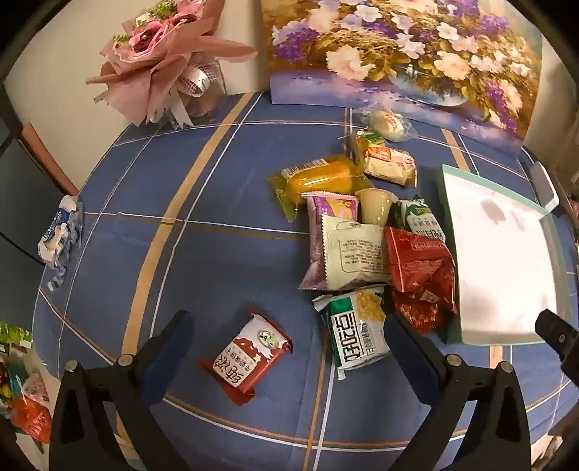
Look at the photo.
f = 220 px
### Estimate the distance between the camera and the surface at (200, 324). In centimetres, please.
21.2 centimeters

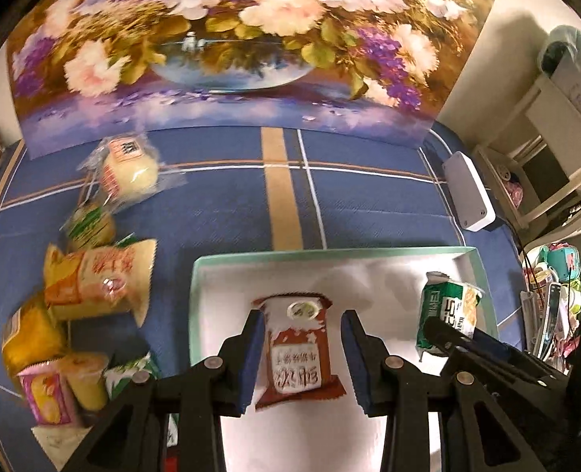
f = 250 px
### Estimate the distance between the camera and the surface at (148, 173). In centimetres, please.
18.0 centimeters

